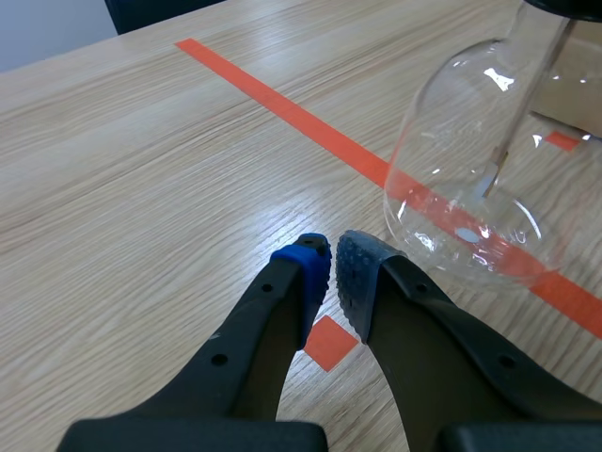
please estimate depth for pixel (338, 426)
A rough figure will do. 143 mm
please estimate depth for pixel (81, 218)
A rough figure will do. 216 mm
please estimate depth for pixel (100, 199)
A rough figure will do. 226 mm
